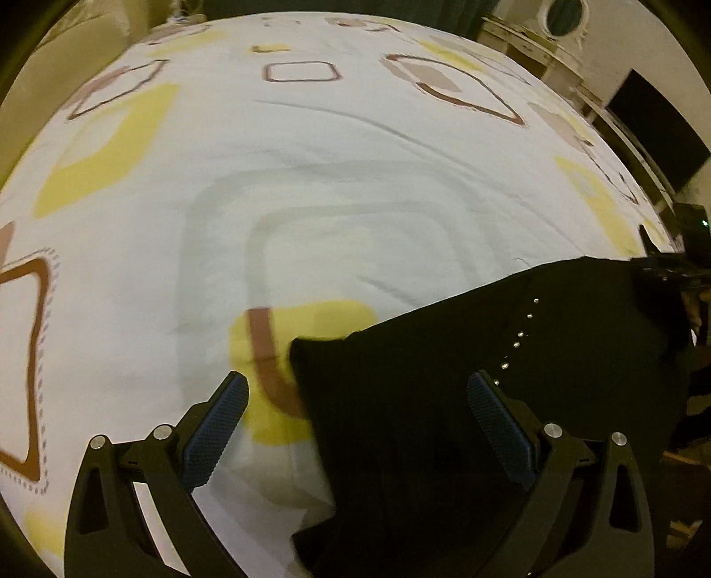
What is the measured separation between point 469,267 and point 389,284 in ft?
0.206

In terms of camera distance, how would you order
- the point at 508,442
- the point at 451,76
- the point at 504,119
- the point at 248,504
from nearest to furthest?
the point at 508,442, the point at 248,504, the point at 504,119, the point at 451,76

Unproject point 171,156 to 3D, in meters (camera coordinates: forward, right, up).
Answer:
(0.178, -0.168, 0.126)

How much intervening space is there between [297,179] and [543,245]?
0.221m

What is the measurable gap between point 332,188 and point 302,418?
0.152m

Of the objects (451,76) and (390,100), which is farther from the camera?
(451,76)

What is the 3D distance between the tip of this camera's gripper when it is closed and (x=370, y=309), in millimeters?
37

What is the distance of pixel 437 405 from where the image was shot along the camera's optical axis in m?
0.129

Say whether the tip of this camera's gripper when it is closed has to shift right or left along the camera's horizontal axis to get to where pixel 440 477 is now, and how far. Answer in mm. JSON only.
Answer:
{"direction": "right", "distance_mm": 43}

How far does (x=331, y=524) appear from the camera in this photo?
101mm

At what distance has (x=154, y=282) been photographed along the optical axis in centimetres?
13.5

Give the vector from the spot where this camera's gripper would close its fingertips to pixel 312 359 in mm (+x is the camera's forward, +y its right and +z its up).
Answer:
(5, -23, 3)

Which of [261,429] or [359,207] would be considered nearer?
[261,429]

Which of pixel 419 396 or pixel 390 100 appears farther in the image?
pixel 390 100

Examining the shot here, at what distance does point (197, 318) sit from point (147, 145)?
0.215 meters

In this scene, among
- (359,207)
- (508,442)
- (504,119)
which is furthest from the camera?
(504,119)

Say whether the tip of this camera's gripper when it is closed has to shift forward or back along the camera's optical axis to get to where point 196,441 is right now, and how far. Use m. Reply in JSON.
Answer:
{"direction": "back", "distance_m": 0.066}

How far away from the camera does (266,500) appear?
102mm

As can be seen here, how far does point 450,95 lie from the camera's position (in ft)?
1.038

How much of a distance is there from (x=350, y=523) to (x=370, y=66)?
0.532m

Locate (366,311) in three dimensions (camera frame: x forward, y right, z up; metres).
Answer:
(0.152, 0.005, -0.008)

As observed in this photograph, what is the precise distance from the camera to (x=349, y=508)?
0.105 m

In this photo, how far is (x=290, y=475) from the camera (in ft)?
0.362

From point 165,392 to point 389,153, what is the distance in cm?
24.3

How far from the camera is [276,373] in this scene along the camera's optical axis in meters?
0.130

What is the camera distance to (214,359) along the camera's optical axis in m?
0.126

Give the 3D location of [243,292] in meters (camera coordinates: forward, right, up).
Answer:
(0.144, -0.064, 0.003)
